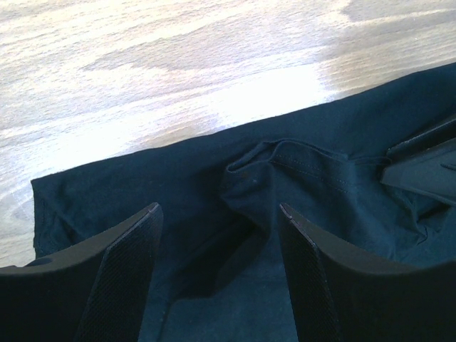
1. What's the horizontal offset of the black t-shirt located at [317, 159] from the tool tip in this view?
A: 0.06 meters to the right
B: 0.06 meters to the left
A
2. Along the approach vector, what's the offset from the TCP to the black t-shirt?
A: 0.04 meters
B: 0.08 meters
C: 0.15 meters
A
